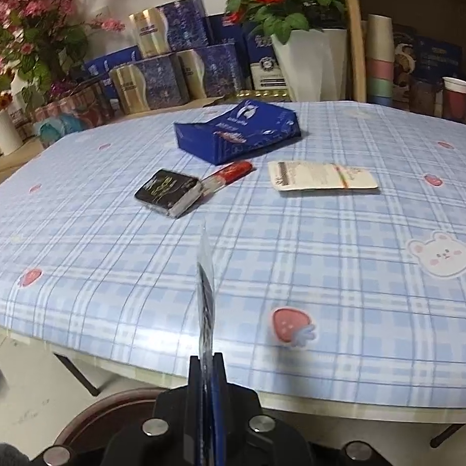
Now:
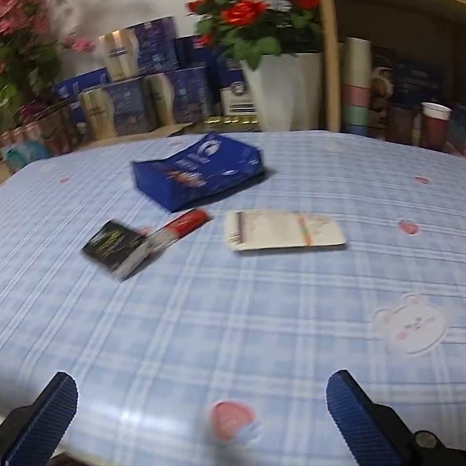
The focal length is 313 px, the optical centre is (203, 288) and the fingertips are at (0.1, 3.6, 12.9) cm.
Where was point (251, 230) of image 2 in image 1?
[294, 175]
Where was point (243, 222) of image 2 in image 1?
[285, 169]
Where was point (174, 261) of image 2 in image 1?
[224, 202]
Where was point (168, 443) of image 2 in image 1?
[230, 349]
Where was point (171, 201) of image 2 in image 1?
[215, 155]
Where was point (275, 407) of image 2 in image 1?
[328, 313]
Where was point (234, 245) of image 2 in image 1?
[279, 186]
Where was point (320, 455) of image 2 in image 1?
[372, 356]
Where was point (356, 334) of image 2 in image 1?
[394, 258]
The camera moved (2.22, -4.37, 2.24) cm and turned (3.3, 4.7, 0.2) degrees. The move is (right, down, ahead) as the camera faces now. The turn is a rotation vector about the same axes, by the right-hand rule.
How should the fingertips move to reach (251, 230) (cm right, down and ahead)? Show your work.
Same point in image 1: (294, 175)
Lens distortion: too large to triangulate
Depth by eye: about 28.3 cm
Right of the camera: about 4.5 cm
Down from the camera: about -5.4 cm
Offset = (right, down, depth) - fingertips = (4.5, -5.4, 28.3) - (0.1, 3.6, 12.9) = (4.4, -9.0, 15.4) cm
Between the fingers? no
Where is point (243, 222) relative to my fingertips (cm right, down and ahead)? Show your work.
Same point in image 1: (285, 169)
Lens distortion: too large to triangulate
Depth by eye: about 29.5 cm
Right of the camera: about 3.8 cm
Down from the camera: about -6.4 cm
Offset = (right, down, depth) - fingertips = (3.8, -6.4, 29.5) - (0.1, 3.6, 12.9) = (3.7, -10.0, 16.6) cm
Between the fingers? no
